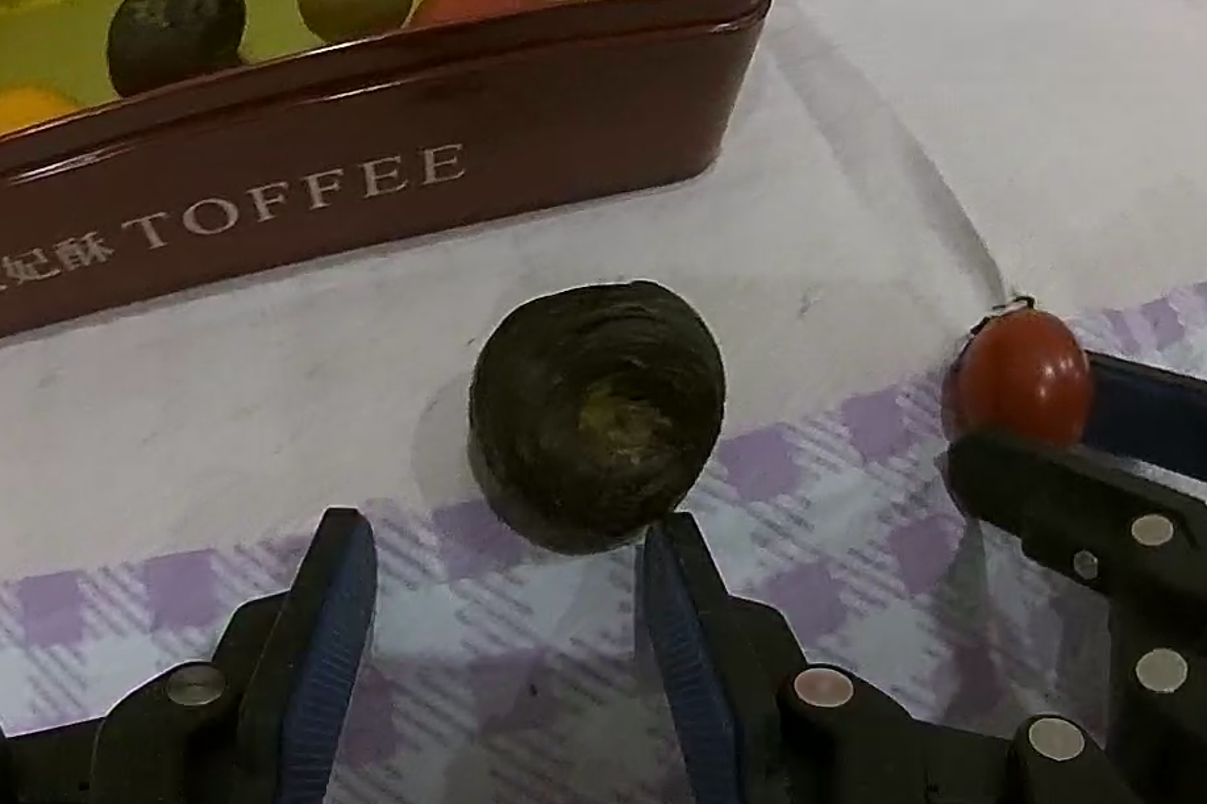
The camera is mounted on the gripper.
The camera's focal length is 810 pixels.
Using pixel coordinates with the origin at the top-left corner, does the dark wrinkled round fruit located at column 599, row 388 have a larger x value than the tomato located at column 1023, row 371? no
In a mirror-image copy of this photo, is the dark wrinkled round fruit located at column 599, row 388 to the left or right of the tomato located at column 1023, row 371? right
